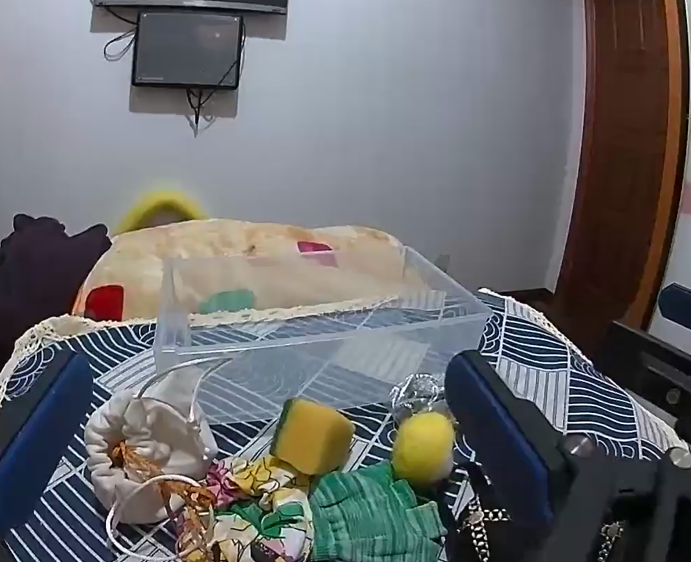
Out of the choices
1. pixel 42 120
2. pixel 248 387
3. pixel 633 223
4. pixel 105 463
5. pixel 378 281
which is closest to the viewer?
pixel 105 463

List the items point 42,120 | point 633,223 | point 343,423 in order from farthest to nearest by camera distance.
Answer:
point 633,223, point 42,120, point 343,423

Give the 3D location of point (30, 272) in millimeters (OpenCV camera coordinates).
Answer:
(-572, -1, 628)

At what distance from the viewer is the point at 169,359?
250 millimetres

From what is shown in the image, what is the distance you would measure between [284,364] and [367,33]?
167.5 centimetres

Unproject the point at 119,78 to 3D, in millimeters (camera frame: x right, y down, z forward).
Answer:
(-817, -743, 1281)

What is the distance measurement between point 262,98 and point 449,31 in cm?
94.3

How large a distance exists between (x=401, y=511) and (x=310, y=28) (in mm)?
1690

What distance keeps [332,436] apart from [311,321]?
0.746 ft

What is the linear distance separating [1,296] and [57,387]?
0.741 meters

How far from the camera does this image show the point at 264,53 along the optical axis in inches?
56.97

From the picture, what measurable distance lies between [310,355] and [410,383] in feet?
0.273

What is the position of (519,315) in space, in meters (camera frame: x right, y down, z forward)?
(0.196, 0.042, 0.450)

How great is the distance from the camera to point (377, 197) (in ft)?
6.064

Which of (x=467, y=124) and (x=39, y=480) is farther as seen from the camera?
(x=467, y=124)

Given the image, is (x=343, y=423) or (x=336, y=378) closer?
(x=343, y=423)

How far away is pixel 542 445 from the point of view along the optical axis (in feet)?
0.251

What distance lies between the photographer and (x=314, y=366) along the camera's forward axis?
291mm

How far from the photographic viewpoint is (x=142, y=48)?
121.4 cm

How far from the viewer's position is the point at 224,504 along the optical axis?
20.5 cm

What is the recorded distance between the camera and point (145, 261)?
2.444 feet

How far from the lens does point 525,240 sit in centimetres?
229.5

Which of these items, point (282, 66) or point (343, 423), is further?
point (282, 66)
